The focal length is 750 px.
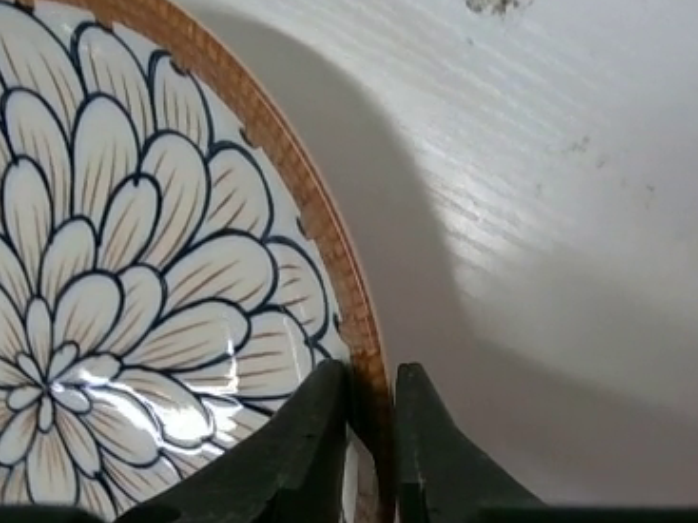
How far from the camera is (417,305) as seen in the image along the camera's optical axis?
17.4cm

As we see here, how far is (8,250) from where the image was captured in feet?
0.647

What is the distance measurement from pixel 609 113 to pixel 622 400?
0.063 m

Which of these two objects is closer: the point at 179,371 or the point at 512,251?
the point at 512,251

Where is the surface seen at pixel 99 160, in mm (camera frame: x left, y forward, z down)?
(59, 184, -24)

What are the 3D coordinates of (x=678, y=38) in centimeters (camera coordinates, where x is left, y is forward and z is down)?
(-6.9, 15.2, -4.6)

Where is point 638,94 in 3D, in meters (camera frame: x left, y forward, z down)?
(-0.061, 0.155, -0.036)

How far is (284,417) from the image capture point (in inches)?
4.28

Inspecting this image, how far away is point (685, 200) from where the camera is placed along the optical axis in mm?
153

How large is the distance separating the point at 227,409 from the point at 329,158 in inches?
2.57

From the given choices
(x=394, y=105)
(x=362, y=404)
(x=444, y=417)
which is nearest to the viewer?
(x=444, y=417)

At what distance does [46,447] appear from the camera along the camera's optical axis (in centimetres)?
20.2

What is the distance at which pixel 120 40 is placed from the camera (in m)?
0.169

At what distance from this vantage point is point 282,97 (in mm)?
181

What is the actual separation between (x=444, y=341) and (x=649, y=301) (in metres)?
0.046

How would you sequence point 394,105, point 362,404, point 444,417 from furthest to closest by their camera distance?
point 394,105, point 362,404, point 444,417

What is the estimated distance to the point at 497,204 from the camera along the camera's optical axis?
16.6 cm

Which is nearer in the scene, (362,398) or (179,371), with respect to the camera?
(362,398)

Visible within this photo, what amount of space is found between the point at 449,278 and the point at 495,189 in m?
0.023

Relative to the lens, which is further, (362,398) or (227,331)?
(227,331)

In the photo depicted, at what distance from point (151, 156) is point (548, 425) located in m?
0.111

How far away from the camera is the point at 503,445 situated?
0.169 metres
